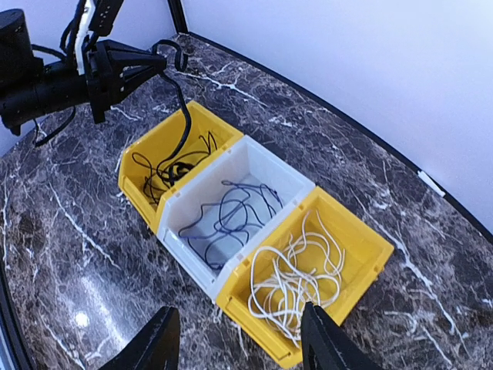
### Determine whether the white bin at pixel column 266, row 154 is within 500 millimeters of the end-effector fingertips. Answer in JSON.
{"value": true}

